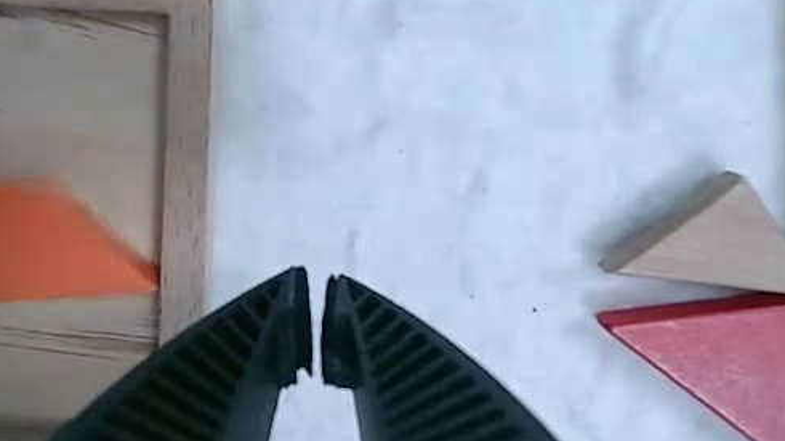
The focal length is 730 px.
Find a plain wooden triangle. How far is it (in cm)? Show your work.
Location: (723, 244)
Endpoints: (713, 285), (727, 172)
Size in the image = √((727 − 713)² + (285 − 172)²) = 114 px
Real size ≈ 2.4 cm
Distance = focal length × real size / size in the image = 730 × 2.4 / 114 = 15.4 cm
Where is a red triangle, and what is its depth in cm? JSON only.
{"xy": [763, 364], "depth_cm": 15.6}
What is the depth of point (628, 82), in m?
0.155
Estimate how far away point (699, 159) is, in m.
0.157
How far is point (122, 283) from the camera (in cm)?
16.9
